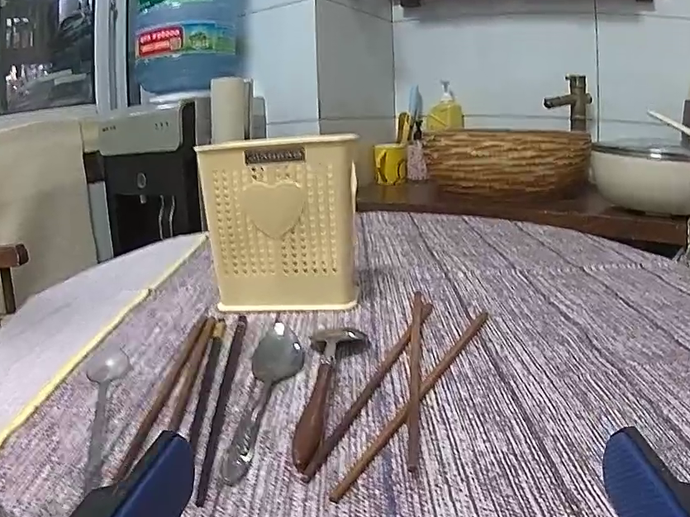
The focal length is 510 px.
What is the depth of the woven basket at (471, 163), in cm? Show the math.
Actual span ≈ 12.6 cm
Edge pixels: (507, 130), (507, 194)
Apparent span = 194 − 130 = 64 px
Distance from the camera = focal length × actual span ÷ apparent span = 510 × 12.6 ÷ 64 = 100.4 cm
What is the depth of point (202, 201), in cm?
102.6
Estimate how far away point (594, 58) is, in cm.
116.4
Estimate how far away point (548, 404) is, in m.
0.30
